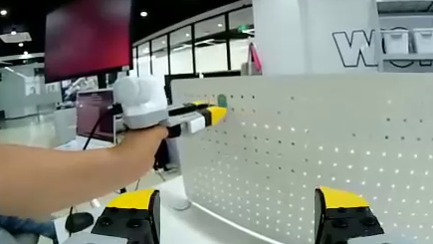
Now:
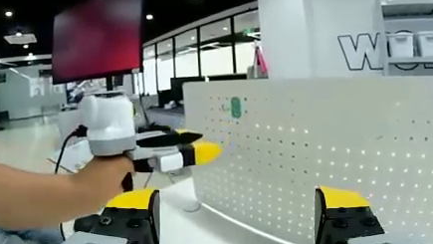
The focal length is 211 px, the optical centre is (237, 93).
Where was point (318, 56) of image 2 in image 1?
[312, 52]
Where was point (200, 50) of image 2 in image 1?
[195, 47]
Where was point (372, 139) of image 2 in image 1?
[362, 139]
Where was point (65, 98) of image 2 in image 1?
[60, 96]
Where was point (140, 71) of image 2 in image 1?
[131, 68]
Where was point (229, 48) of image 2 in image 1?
[223, 45]
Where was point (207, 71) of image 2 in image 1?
[202, 68]
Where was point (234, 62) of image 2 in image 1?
[228, 59]
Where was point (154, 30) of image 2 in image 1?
[149, 27]
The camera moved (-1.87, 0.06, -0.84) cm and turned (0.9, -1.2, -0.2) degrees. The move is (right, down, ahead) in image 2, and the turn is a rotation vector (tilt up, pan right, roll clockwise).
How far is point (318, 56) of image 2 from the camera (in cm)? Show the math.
Same point in image 1: (312, 52)
Lens distortion: too large to triangulate
Depth by eye ≈ 264.4 cm
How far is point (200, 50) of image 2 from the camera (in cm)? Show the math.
Same point in image 1: (195, 47)
Lens distortion: small
Corrected for the turn = (195, 47) rotated by (-0.9, 1.2, 0.2) degrees = (200, 50)
Shift in x = 200 - 200 = 0 px, too small to triangulate
Depth by eye ≈ 487.3 cm
